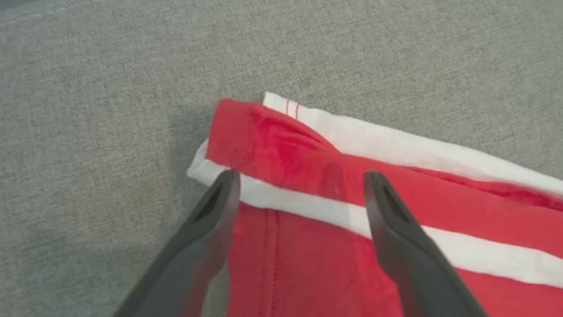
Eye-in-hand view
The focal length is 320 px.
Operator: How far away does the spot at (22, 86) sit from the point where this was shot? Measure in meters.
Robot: ~0.135 m
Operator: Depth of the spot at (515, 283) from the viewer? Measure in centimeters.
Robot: ~13.7 cm
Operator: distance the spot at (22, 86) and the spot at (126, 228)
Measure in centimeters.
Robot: ~7.6 cm
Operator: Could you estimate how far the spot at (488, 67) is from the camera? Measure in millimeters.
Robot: ~160 mm
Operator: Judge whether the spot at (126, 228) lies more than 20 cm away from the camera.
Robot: No
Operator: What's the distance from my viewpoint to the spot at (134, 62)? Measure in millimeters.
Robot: ~140 mm
